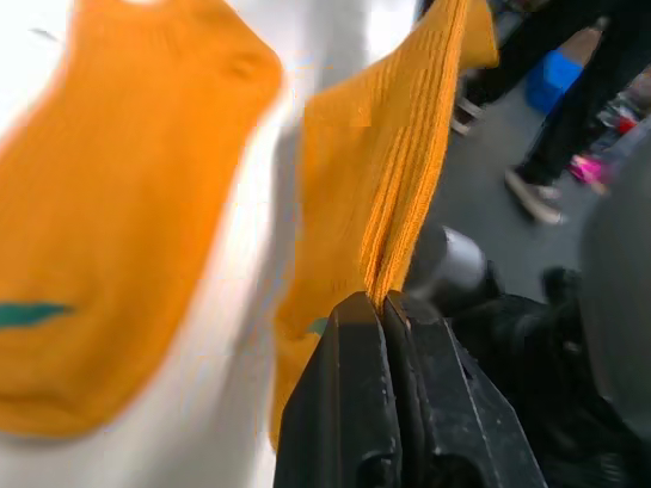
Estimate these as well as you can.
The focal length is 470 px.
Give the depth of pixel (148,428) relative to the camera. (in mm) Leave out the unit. 134
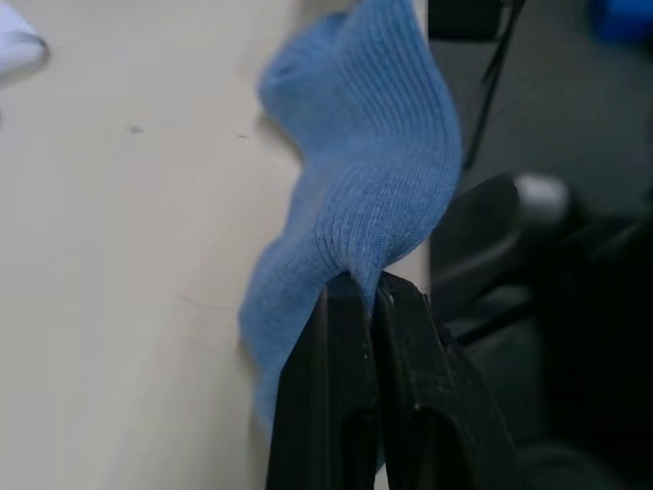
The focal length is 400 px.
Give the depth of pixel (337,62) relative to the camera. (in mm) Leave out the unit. 150
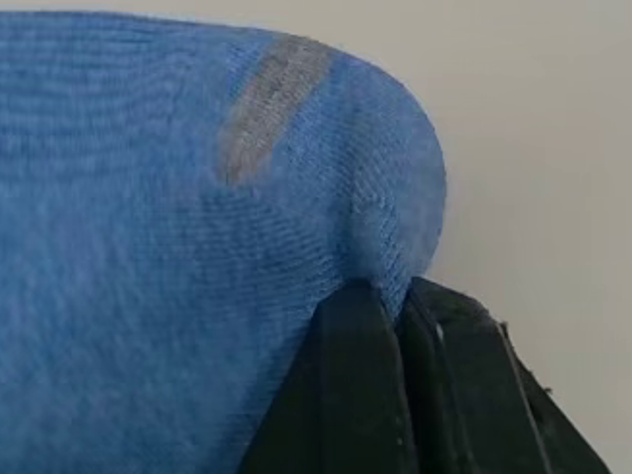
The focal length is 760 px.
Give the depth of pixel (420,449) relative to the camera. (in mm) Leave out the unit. 68
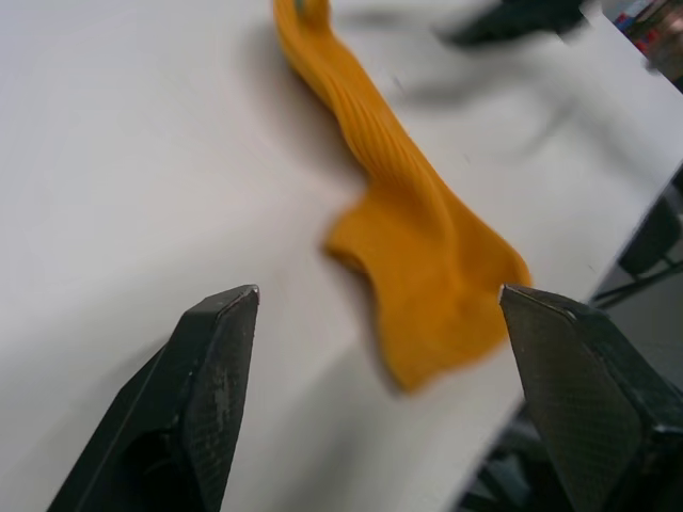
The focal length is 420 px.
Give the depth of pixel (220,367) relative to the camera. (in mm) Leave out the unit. 71
